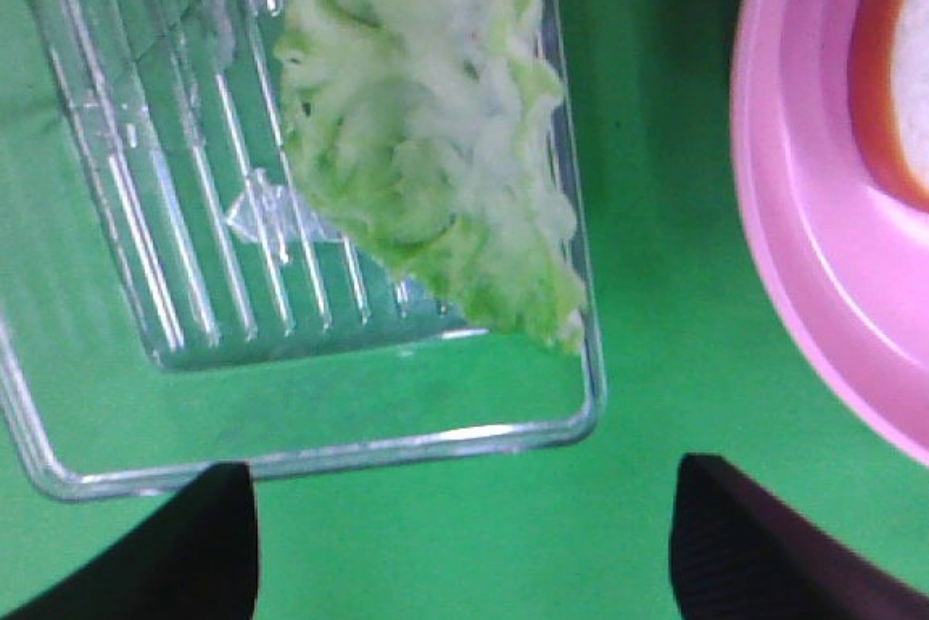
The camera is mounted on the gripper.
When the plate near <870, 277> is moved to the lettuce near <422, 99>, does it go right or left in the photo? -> Left.
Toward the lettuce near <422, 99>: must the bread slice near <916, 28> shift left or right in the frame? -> Left.
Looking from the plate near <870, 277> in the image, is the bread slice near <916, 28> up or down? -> Up.
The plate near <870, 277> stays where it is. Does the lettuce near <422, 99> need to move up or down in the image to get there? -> Down.
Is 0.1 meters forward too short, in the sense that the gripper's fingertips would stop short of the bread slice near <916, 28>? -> No.
